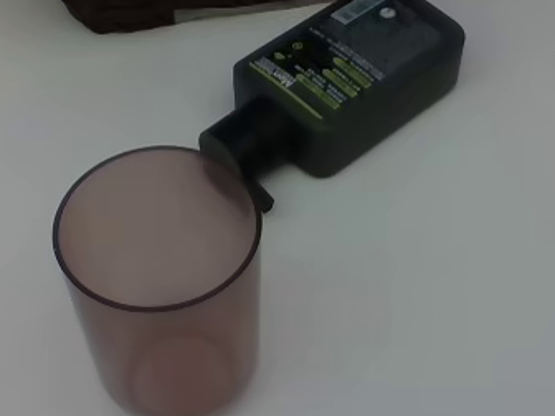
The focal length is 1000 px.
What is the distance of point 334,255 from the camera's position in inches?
17.53

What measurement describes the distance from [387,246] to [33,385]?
16.3 cm

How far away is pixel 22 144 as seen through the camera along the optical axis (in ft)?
1.601

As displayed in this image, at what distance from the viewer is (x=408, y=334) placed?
41.9 centimetres

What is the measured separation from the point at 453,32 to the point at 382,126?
57 mm

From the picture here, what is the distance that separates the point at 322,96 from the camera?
0.451 m

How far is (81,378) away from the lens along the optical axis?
407 mm

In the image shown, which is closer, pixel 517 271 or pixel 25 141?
pixel 517 271

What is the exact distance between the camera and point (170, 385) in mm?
358

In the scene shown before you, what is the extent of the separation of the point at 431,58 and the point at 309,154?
2.91 inches

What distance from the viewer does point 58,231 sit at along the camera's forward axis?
332 mm

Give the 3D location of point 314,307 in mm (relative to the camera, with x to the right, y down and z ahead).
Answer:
(16, 43, 428)

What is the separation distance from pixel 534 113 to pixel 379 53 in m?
0.091

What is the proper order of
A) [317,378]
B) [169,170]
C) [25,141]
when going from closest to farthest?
[169,170] → [317,378] → [25,141]

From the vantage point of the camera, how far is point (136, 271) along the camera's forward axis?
0.382 m

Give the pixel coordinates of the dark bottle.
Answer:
(341,76)

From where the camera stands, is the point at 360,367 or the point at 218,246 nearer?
the point at 218,246

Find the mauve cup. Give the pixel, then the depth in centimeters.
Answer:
[159, 276], 38.9 centimeters

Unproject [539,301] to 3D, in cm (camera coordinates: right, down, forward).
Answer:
(11.3, 4.0, 42.9)
